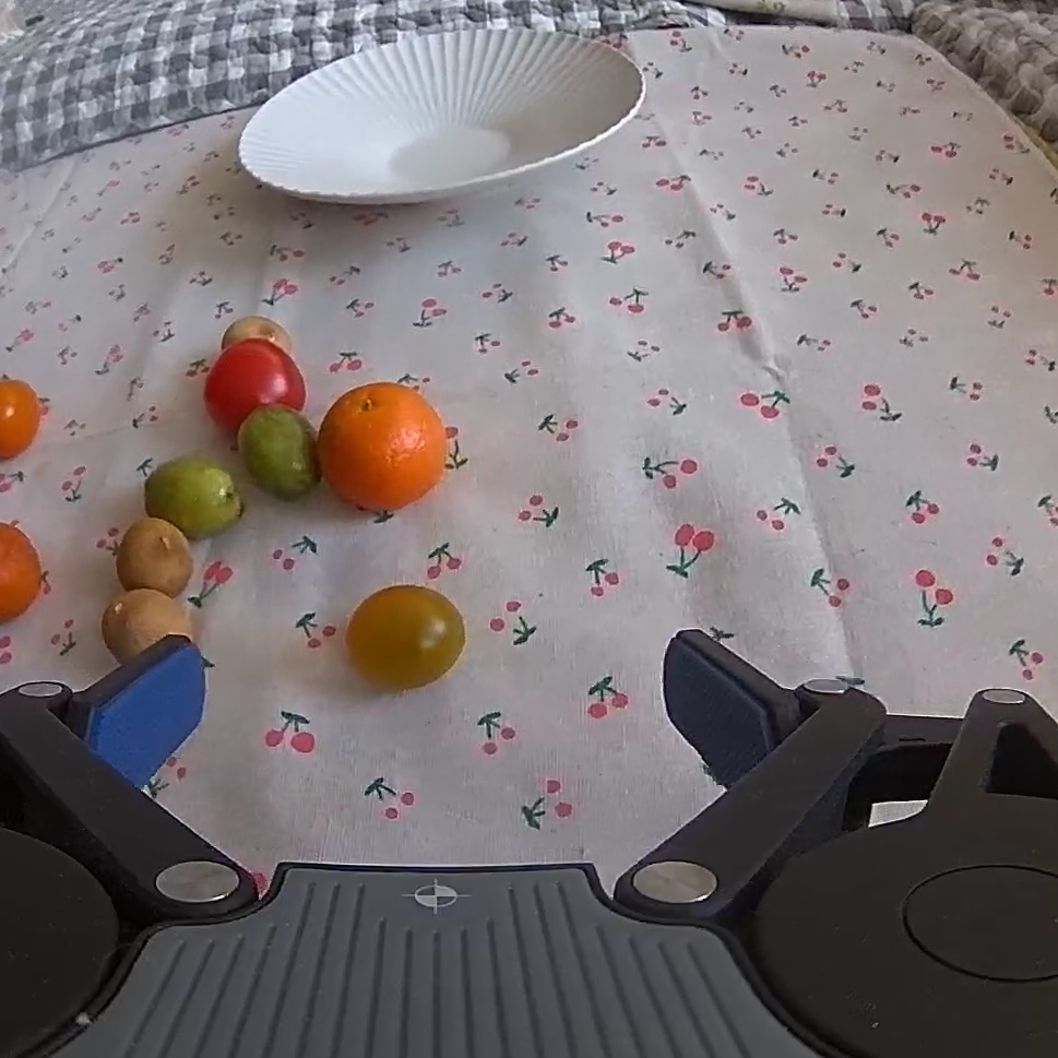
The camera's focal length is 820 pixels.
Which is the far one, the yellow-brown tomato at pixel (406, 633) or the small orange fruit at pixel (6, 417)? The small orange fruit
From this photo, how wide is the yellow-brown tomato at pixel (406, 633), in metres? About 0.033 m
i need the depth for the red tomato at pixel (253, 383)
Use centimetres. About 29.1 cm
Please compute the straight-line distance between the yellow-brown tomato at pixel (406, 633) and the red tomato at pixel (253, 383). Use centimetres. About 12.1 cm
